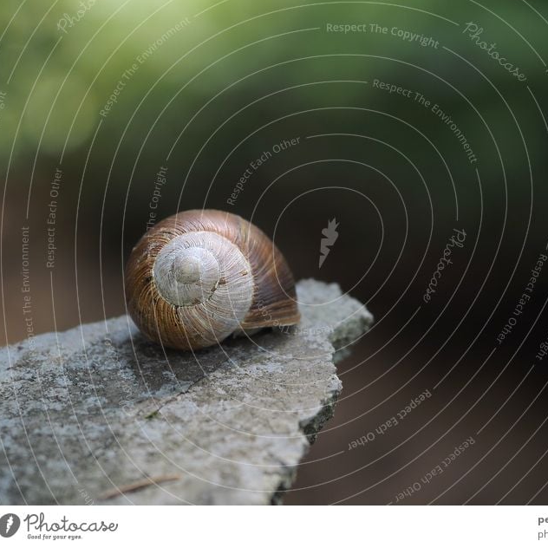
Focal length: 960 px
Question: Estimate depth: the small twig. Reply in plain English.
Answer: The depth is 18.7cm.

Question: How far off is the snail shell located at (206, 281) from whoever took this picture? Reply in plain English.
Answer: About 21.8cm from the camera.

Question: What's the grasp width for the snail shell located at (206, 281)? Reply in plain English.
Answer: It measures about 3.9cm.

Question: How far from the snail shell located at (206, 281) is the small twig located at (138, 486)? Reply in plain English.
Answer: About 5.1cm apart.

